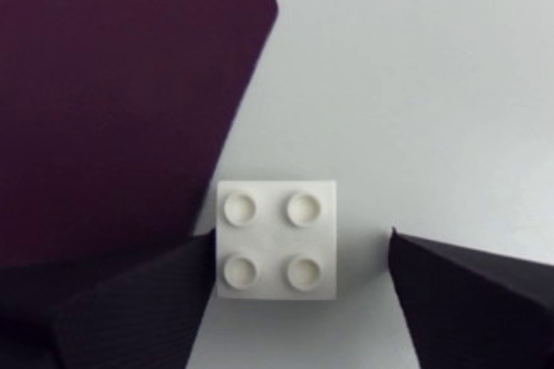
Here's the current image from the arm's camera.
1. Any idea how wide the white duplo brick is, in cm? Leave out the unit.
3.2
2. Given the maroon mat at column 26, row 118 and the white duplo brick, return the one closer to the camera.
white duplo brick
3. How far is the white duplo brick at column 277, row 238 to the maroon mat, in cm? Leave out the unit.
11.1
